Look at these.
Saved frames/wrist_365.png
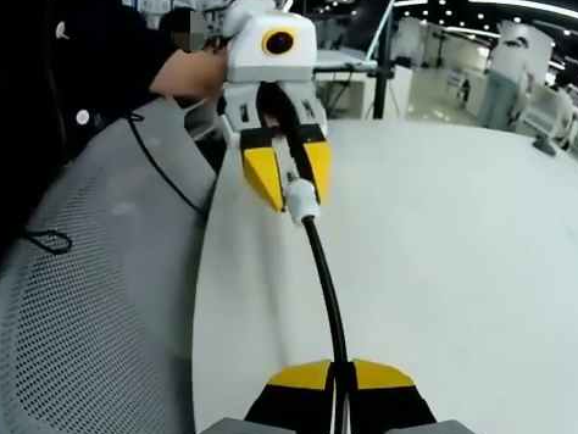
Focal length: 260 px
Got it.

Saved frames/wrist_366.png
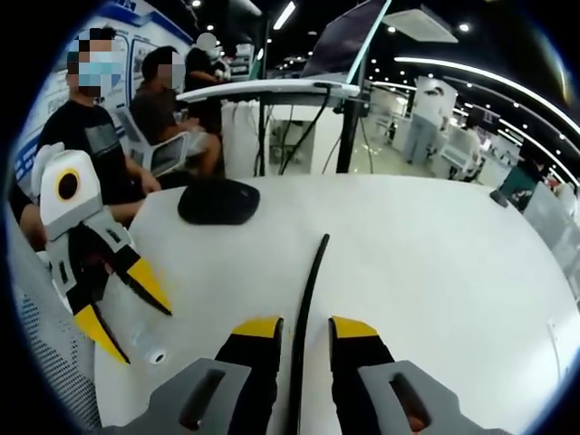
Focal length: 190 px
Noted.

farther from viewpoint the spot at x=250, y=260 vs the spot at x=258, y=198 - The spot at x=258, y=198
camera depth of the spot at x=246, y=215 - 19.7 cm
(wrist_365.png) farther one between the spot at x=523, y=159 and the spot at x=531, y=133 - The spot at x=531, y=133
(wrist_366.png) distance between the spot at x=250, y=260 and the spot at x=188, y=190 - 12.3 cm
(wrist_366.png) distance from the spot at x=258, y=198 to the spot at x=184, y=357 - 17.2 cm
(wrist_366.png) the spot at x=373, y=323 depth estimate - 12.4 cm
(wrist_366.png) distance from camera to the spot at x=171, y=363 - 8.3 cm
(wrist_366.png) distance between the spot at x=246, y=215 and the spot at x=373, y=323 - 15.8 cm
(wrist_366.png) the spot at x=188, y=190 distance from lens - 20.3 cm
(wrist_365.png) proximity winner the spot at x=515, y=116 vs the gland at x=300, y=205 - The gland at x=300, y=205
